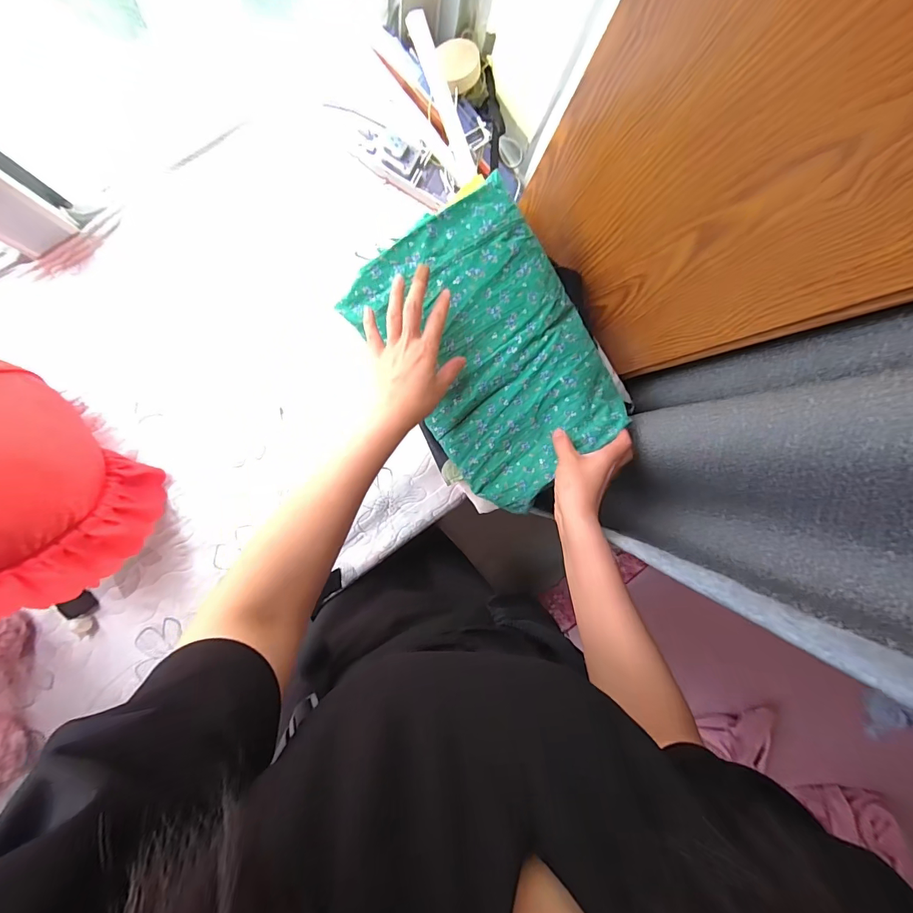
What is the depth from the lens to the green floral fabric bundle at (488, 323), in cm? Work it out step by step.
Edges: (398, 239), (554, 478)
True size parallel to the image plane ≈ 34.8 cm
Size in pixels = √((554 - 398)² + (478 - 239)²) = 285 px
Focal length ≈ 410 px
Distance from the camera = focal length × true size / size in pixels = 410 × 34.8 / 285 = 50.1 cm
